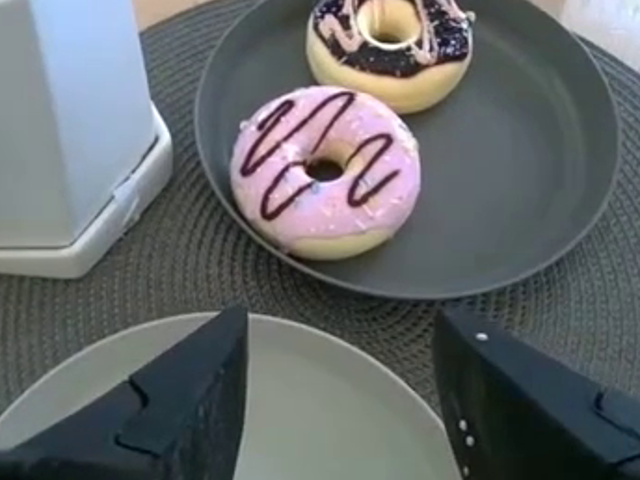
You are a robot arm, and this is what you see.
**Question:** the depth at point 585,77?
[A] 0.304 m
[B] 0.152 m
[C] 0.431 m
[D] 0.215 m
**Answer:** [A]

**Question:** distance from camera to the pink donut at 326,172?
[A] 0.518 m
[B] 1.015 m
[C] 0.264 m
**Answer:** [C]

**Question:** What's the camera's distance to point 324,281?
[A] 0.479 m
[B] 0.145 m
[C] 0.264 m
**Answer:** [C]

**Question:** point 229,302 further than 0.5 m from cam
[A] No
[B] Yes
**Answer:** [A]

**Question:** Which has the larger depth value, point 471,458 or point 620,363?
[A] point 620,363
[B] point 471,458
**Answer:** [A]

